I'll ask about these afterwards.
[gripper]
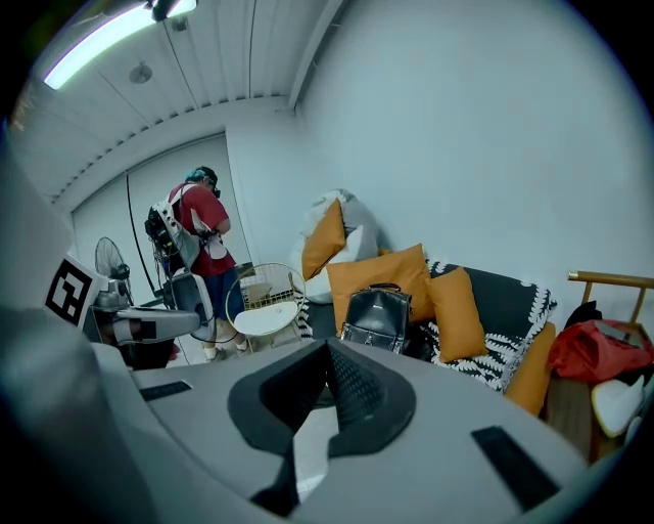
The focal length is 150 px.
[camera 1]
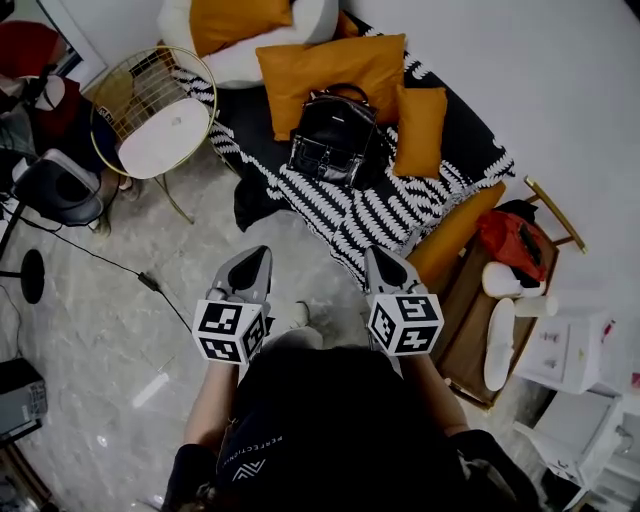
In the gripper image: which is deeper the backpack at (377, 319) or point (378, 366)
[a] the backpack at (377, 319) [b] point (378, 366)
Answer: [a]
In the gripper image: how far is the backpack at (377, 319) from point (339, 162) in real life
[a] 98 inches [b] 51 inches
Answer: [b]
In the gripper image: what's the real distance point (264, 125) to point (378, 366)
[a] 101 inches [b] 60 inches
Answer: [a]
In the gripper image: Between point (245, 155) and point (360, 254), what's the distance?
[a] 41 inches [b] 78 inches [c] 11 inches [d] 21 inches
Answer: [b]
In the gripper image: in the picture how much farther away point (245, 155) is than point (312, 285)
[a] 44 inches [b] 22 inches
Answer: [b]
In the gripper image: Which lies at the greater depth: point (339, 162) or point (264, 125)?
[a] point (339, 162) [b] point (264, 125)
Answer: [b]
